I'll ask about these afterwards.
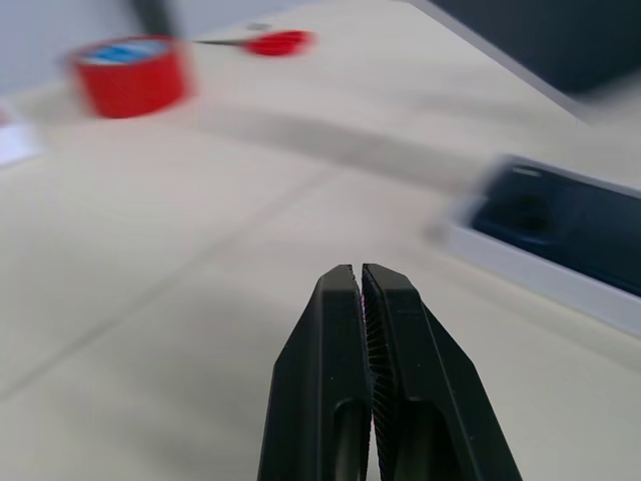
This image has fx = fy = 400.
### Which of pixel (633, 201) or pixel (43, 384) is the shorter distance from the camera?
Pixel (43, 384)

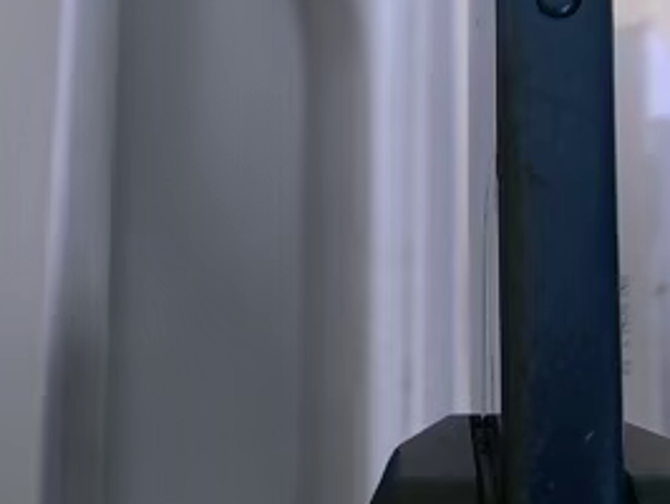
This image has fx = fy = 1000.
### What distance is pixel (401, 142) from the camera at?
~20.1 centimeters

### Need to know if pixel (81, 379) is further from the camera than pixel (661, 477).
Yes

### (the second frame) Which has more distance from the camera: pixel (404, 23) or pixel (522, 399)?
Pixel (404, 23)

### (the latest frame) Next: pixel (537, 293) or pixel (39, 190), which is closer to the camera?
Pixel (537, 293)

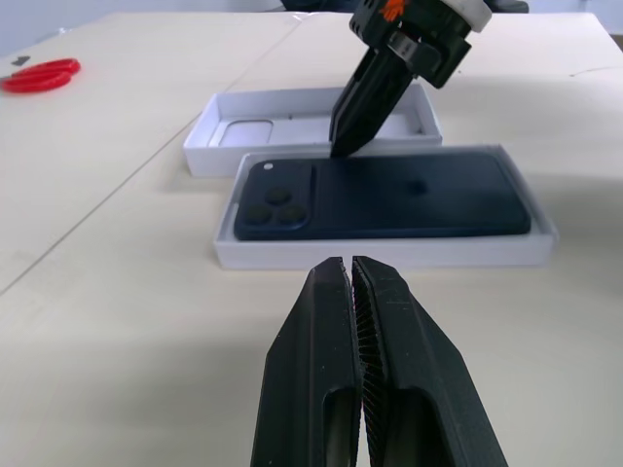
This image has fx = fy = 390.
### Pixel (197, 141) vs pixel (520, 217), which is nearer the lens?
Pixel (520, 217)

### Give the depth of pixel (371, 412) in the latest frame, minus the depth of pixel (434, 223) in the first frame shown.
-17.2 centimeters

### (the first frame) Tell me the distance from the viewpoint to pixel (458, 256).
~22.0 centimeters

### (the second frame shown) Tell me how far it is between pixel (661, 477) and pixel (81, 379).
~7.2 centimeters

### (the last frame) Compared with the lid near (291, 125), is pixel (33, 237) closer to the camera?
Yes

